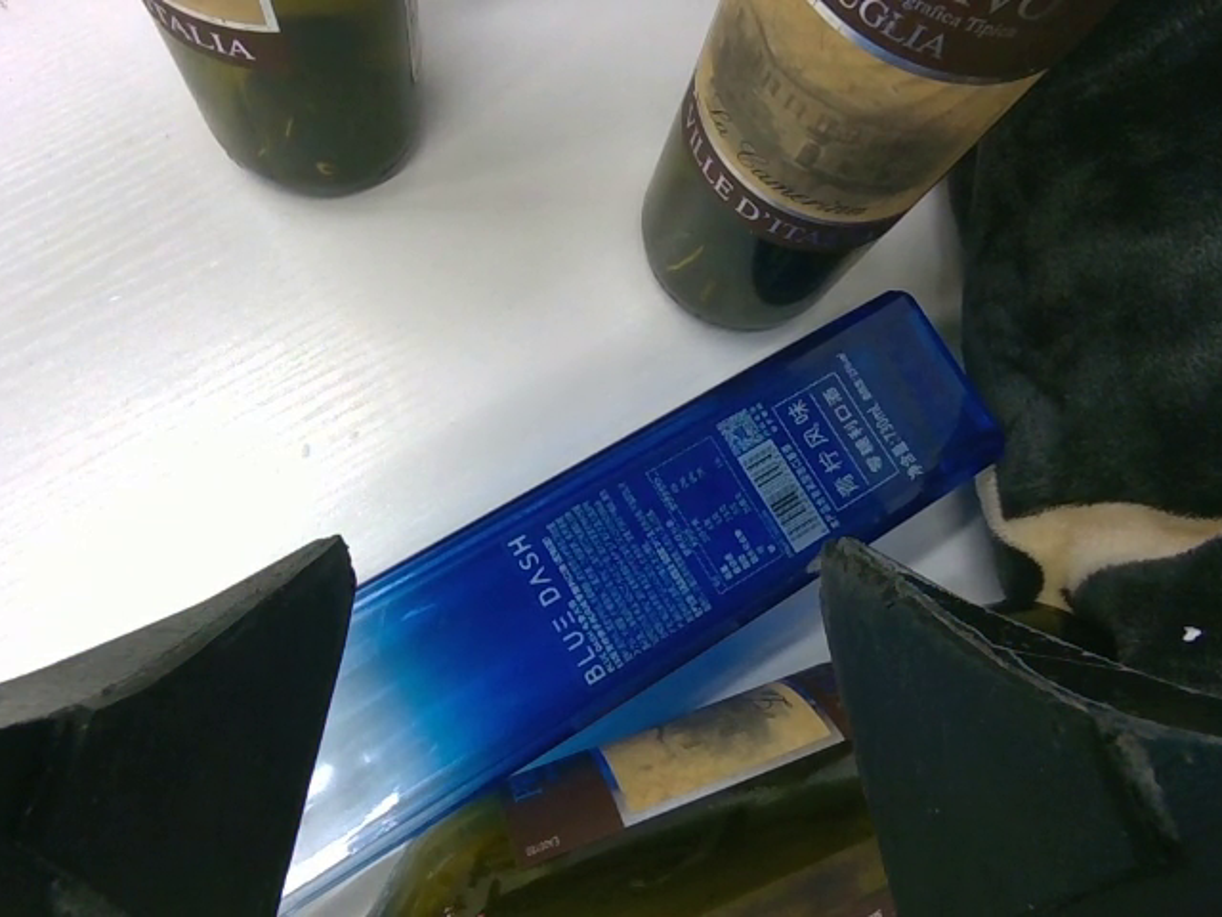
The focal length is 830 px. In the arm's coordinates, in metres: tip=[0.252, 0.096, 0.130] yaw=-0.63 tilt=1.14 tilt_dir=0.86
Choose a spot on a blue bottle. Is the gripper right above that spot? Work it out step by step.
Blue bottle: pixel (520, 629)
Spot straight below the gripper: (547, 586)
Gap right in the picture ≈ -0.007 m
Gap up in the picture ≈ -0.011 m
Picture right, in the arm's axes = (cos(yaw), sin(yaw)) = (cos(-0.63), sin(-0.63)) = (0.808, -0.589)
Picture up, in the arm's axes = (-sin(yaw), cos(yaw)) = (0.589, 0.808)
Move = gap right * picture right + gap up * picture up = -0.007 * (0.808, -0.589) + (-0.011) * (0.589, 0.808) = (-0.012, -0.005) m
Target = tip + move = (0.252, 0.096) + (-0.012, -0.005) = (0.240, 0.091) m
Distance to move = sqrt((-0.012)^2 + (-0.005)^2) = 0.013 m
Lined up (within 0.02 m)? 0.013 < 0.02, so yes
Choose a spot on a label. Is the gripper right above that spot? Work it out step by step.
Label: pixel (610, 788)
Spot straight below the gripper: (547, 586)
Gap right in the picture ≈ 0.016 m
Gap up in the picture ≈ -0.049 m
Picture right, in the arm's axes = (cos(yaw), sin(yaw)) = (cos(-0.63), sin(-0.63)) = (0.808, -0.589)
Picture up, in the arm's axes = (-sin(yaw), cos(yaw)) = (0.589, 0.808)
Move = gap right * picture right + gap up * picture up = 0.016 * (0.808, -0.589) + (-0.049) * (0.589, 0.808) = (-0.016, -0.049) m
Target = tip + move = (0.252, 0.096) + (-0.016, -0.049) = (0.236, 0.047) m
Distance to move = sqrt((-0.016)^2 + (-0.049)^2) = 0.052 m
Lined up (within 0.02 m)? 0.052 >= 0.02, so no
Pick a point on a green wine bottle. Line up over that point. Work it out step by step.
Green wine bottle: pixel (300, 67)
Spot straight below the gripper: (547, 586)
Gap right in the picture ≈ -0.070 m
Gap up in the picture ≈ 0.136 m
Picture right, in the arm's axes = (cos(yaw), sin(yaw)) = (cos(-0.63), sin(-0.63)) = (0.808, -0.589)
Picture up, in the arm's axes = (-sin(yaw), cos(yaw)) = (0.589, 0.808)
Move = gap right * picture right + gap up * picture up = -0.070 * (0.808, -0.589) + 0.136 * (0.589, 0.808) = (0.024, 0.151) m
Target = tip + move = (0.252, 0.096) + (0.024, 0.151) = (0.276, 0.247) m
Distance to move = sqrt(0.024^2 + 0.151^2) = 0.153 m
Already lined up (within 0.02 m)? 0.153 >= 0.02, so no
